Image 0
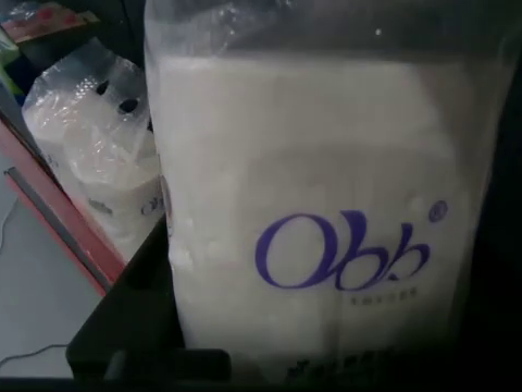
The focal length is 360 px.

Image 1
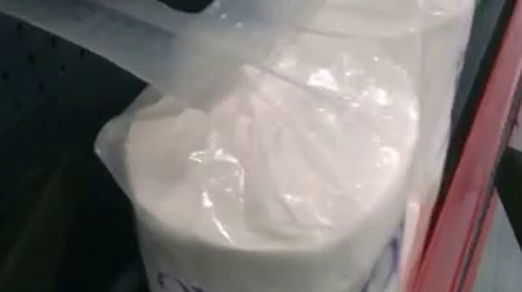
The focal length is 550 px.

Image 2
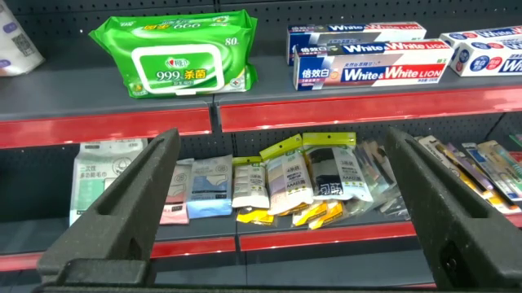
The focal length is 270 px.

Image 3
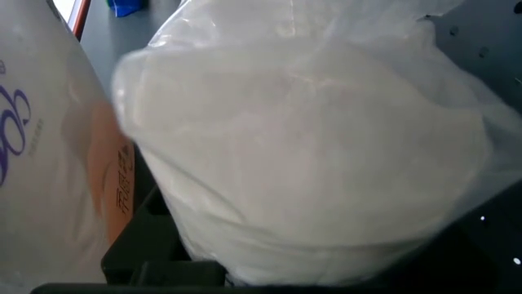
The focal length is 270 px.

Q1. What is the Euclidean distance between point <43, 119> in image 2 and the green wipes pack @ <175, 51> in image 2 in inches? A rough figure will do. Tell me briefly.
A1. Estimated: 9 inches.

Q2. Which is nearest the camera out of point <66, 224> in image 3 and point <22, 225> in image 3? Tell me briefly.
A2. Should be point <22, 225> in image 3.

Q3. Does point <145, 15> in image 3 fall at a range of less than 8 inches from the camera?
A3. no

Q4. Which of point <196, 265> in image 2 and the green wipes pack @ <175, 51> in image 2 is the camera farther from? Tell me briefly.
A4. It's point <196, 265> in image 2.

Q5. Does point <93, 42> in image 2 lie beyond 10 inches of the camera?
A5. yes

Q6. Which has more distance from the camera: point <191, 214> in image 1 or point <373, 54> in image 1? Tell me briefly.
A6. I'd go with point <373, 54> in image 1.

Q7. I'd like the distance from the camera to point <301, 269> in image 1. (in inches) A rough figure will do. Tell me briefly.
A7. Point <301, 269> in image 1 sits about 5 inches away.

